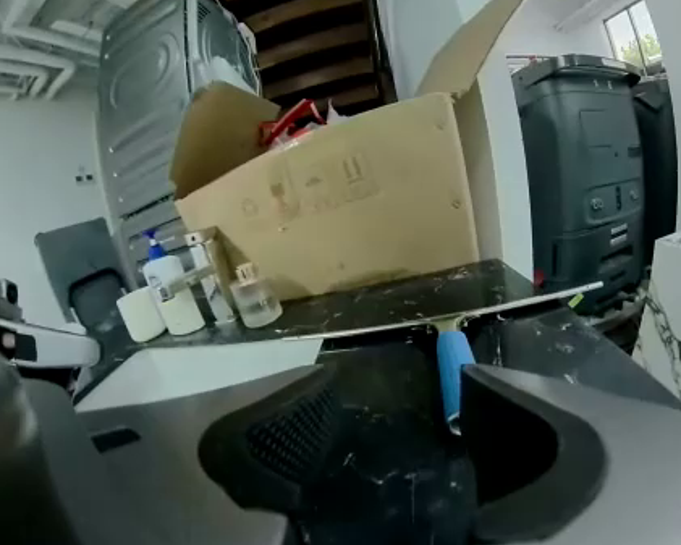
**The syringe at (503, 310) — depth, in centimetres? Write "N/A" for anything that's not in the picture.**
N/A

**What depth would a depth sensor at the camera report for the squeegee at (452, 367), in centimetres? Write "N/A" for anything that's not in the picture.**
around 17.0 cm

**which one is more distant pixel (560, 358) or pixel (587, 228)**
pixel (587, 228)

